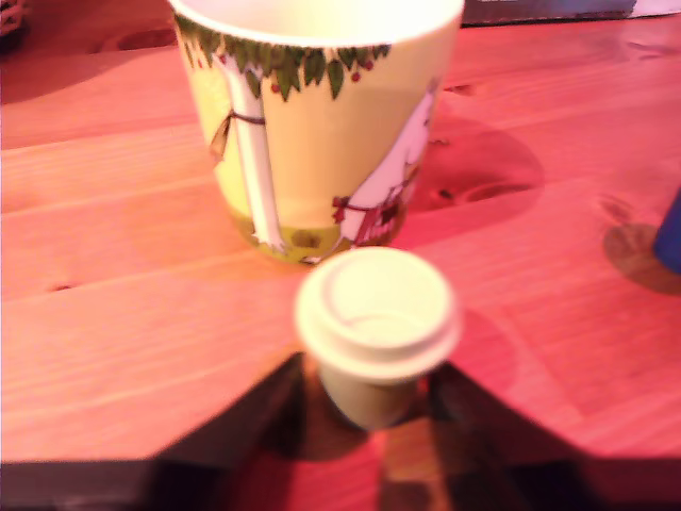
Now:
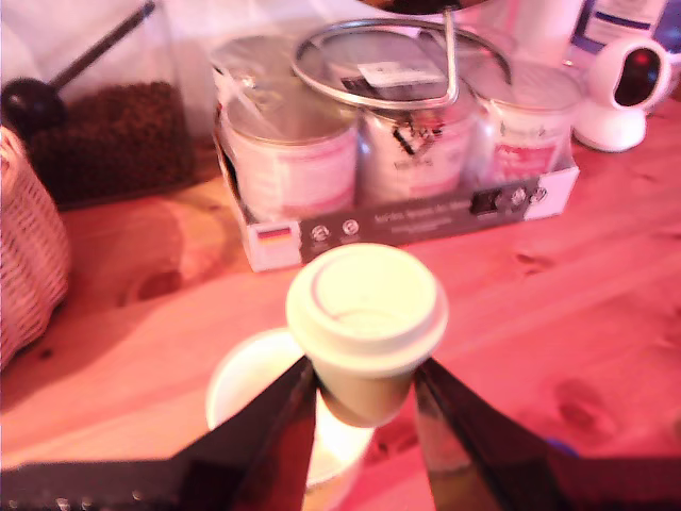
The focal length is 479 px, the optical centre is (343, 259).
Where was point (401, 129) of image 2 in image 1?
out of view
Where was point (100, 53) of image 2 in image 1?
out of view
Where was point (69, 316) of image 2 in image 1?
[27, 57]
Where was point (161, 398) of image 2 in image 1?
[128, 129]
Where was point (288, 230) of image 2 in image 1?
out of view
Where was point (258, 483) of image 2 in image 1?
on the gripper
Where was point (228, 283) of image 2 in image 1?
hidden
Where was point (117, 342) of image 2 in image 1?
[81, 79]
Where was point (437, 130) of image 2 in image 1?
out of view
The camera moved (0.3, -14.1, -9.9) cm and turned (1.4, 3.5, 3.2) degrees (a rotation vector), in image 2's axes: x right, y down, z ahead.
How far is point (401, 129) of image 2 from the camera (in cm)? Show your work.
In image 1: out of view, so can't triangulate
Depth by eye ~ 35.7 cm
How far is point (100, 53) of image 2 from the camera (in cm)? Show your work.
In image 1: out of view, so can't triangulate
Depth by eye ~ 45.9 cm
